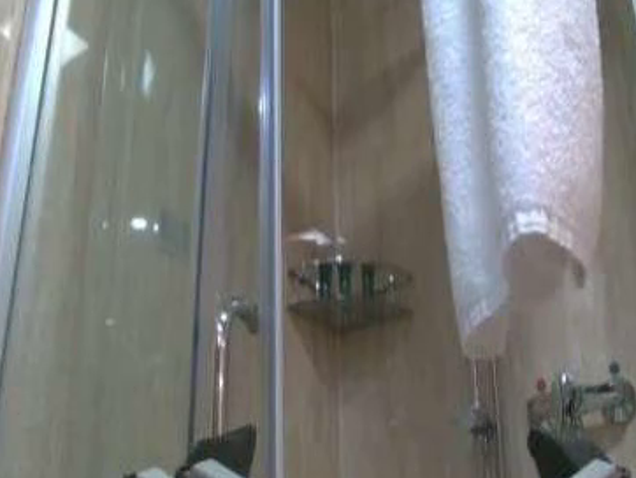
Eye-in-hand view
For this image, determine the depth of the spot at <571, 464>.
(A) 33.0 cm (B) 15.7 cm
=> (B) 15.7 cm
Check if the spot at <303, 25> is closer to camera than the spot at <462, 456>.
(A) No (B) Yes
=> (A) No
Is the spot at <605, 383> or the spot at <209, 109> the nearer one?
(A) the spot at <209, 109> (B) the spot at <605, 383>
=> (A) the spot at <209, 109>
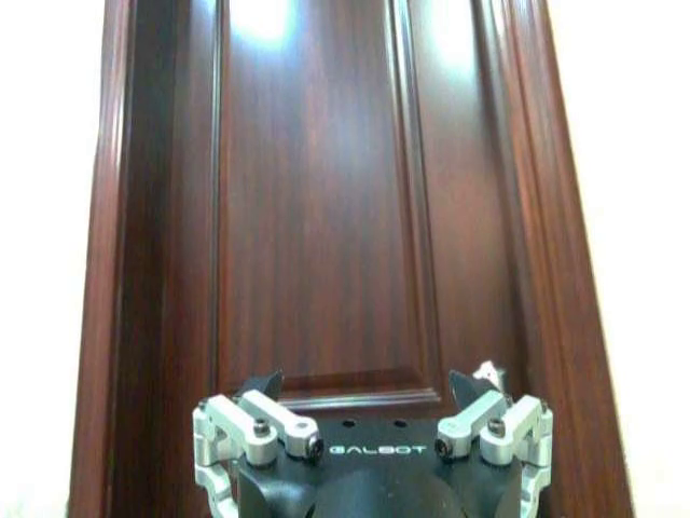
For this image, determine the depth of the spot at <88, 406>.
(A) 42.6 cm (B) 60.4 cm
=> (B) 60.4 cm
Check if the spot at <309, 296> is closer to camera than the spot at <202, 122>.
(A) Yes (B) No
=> (A) Yes
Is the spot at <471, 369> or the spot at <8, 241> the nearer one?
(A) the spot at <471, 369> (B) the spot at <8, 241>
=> (A) the spot at <471, 369>
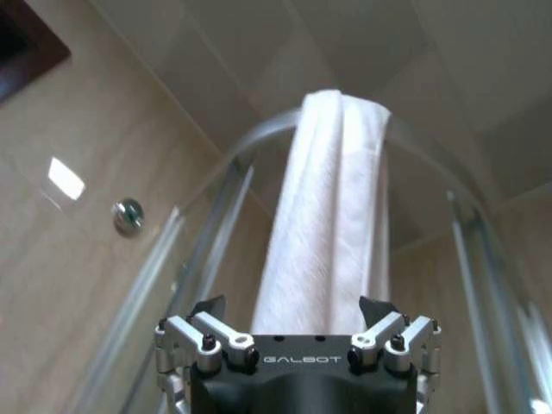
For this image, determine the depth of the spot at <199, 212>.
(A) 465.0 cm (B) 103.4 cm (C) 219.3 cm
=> (B) 103.4 cm
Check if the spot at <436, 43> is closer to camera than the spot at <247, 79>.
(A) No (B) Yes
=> (B) Yes
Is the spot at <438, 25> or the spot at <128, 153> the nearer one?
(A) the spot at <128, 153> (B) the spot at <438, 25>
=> (B) the spot at <438, 25>
